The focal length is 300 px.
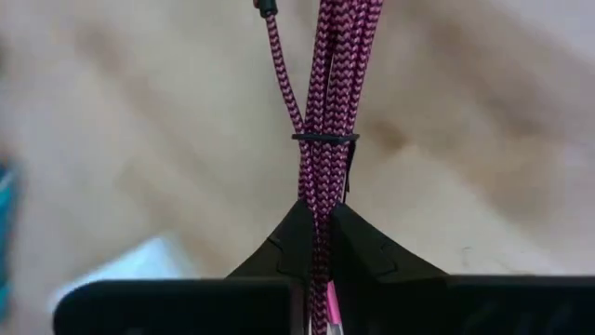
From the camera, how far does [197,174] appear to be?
0.173m

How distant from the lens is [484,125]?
4.73 inches

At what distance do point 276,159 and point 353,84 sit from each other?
68 millimetres

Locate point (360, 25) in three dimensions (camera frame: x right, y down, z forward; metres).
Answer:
(0.020, -0.043, 0.094)

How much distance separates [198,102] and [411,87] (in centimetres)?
10.7

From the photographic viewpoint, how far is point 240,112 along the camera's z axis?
0.511 feet

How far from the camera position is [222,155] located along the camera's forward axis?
0.165 metres

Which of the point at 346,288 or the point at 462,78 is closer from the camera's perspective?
the point at 346,288

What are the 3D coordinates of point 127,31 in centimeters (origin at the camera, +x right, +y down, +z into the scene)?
(-9.4, -7.5, 16.8)

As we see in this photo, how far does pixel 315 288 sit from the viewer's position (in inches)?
3.88

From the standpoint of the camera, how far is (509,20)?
110 mm

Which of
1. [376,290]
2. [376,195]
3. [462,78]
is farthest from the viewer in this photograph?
[376,195]

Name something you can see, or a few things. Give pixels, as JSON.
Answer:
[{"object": "black band", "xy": [324, 138]}]

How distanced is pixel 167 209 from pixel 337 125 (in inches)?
5.26

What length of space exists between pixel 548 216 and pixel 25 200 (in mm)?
331

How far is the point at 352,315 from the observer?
75 mm

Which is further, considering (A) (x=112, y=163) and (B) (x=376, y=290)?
(A) (x=112, y=163)

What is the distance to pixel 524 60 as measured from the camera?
111mm
